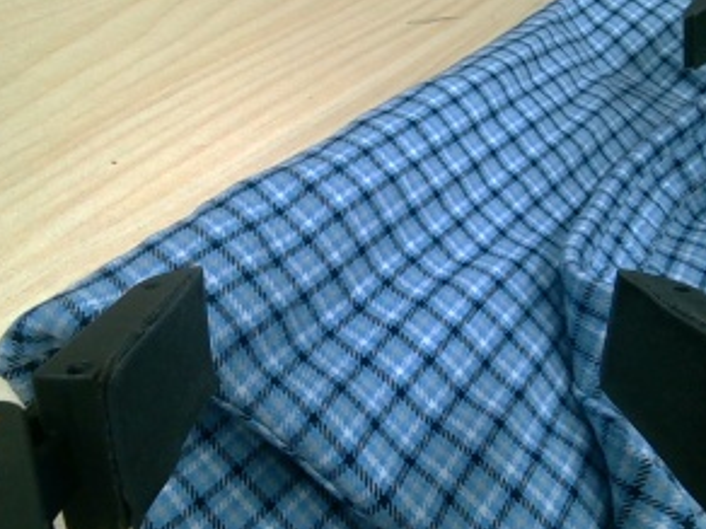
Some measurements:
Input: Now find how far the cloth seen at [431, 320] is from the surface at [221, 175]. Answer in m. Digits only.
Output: 0.084
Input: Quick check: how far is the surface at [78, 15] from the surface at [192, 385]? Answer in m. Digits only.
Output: 0.175
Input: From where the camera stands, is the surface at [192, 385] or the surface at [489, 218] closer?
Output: surface at [192, 385]
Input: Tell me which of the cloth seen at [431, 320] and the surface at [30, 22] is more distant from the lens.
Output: surface at [30, 22]
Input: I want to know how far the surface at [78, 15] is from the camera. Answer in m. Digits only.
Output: 0.197
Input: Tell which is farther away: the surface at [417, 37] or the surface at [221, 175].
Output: surface at [417, 37]
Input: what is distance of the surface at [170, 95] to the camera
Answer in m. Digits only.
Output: 0.184
